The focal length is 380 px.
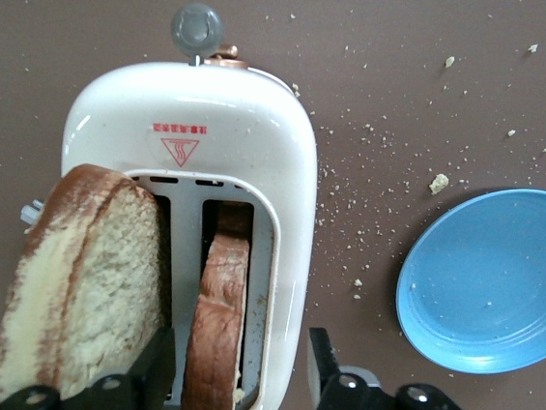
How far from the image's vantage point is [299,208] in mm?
183

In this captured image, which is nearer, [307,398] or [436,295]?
[436,295]

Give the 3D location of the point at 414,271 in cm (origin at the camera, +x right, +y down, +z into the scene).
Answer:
(13.7, 6.4, 36.6)

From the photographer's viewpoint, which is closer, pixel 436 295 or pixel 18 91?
pixel 18 91

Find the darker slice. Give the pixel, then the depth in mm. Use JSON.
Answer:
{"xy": [216, 326], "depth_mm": 136}

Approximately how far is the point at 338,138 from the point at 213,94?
7.33 inches

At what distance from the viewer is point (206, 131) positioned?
0.17 metres

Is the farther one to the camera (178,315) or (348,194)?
(348,194)

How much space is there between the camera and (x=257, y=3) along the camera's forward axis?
296 mm

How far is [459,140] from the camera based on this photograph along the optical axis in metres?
0.33

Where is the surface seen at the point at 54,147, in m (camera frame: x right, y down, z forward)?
(-0.195, -0.051, 0.327)

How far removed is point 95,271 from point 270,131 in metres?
0.09

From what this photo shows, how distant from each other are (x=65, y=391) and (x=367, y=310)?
321mm

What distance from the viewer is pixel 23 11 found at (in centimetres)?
29.3

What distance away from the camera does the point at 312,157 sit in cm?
18.4

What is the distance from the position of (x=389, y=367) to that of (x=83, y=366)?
0.37 meters

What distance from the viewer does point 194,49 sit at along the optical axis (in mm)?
173

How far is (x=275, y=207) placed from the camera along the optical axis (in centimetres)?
18.0
